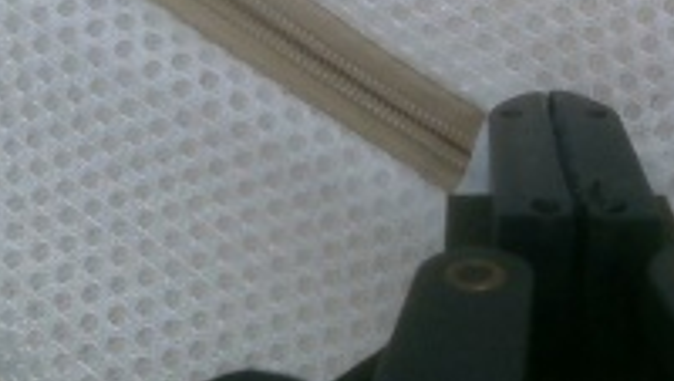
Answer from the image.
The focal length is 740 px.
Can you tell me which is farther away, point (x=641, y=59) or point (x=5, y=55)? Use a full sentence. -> Of point (x=641, y=59) and point (x=5, y=55), the one sitting further away is point (x=5, y=55).
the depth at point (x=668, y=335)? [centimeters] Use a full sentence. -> The camera sees point (x=668, y=335) at a depth of 5.8 cm.
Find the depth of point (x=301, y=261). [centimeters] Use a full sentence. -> Along the camera's viewing axis, point (x=301, y=261) is 10.6 cm out.
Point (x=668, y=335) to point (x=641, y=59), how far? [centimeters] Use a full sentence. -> The estimated distance from point (x=641, y=59) to point (x=668, y=335) is 4.7 cm.
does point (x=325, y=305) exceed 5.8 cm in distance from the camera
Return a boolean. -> True
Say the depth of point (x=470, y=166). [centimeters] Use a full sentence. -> The distance between the camera and point (x=470, y=166) comes out to 9.8 cm.
